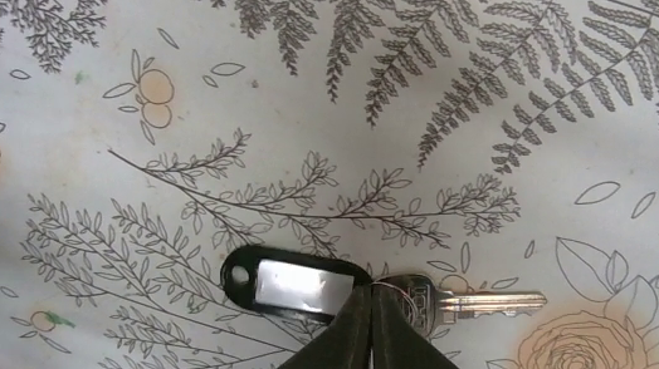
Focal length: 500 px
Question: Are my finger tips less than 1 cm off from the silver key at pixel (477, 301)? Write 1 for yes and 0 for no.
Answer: 0

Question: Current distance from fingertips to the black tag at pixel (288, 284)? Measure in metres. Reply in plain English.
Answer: The distance from the fingertips to the black tag at pixel (288, 284) is 0.026 m.

